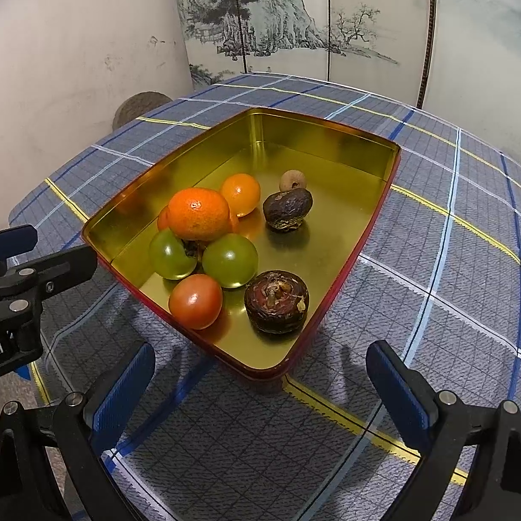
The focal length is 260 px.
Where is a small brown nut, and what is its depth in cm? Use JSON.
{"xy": [291, 179], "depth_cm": 21.3}
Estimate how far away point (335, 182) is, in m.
0.241
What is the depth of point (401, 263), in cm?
18.2
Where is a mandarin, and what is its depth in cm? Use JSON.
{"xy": [197, 212], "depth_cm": 14.1}
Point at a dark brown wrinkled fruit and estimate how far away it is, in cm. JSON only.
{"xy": [277, 296], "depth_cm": 14.6}
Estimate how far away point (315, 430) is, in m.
0.122
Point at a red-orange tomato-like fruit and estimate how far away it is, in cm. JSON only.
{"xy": [194, 304], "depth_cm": 14.3}
